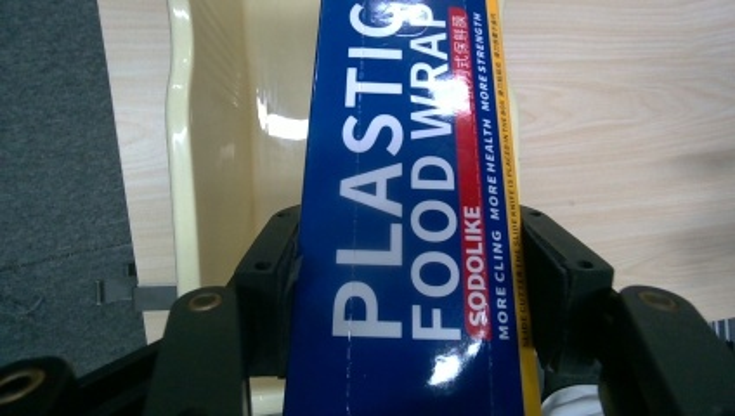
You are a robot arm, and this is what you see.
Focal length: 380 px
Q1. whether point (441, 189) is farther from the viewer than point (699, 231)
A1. no

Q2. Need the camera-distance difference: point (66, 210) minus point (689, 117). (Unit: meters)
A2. 0.52 m more distance.

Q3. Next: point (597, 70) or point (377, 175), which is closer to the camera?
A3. Pretty sure it's point (377, 175).

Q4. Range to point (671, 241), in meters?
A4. Point (671, 241) sits about 0.40 m away.

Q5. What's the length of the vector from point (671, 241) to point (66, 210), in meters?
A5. Close to 1.18 m.

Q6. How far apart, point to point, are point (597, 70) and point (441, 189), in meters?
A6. Best guess: 0.37 m.

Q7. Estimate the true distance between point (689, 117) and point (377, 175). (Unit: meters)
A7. About 0.46 m, straight-line.

